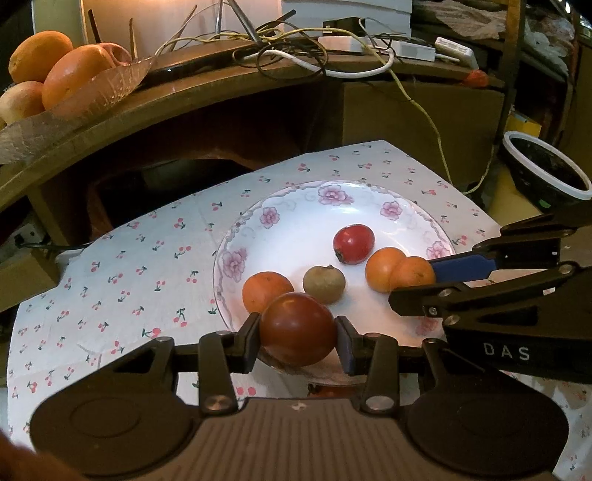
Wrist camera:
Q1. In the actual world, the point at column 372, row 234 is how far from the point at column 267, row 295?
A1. Best guess: 9.9 cm.

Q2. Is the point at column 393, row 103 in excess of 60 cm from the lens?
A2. No

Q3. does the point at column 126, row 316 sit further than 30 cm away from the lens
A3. No

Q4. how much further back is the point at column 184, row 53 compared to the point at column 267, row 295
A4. By about 14.5 cm.

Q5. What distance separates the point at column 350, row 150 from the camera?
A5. The depth is 34.9 cm.

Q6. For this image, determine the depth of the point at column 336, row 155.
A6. 33.8 cm.

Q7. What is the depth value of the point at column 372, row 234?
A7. That's 21.4 cm.

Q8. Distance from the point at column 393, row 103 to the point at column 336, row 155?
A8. Straight line: 12.6 cm.

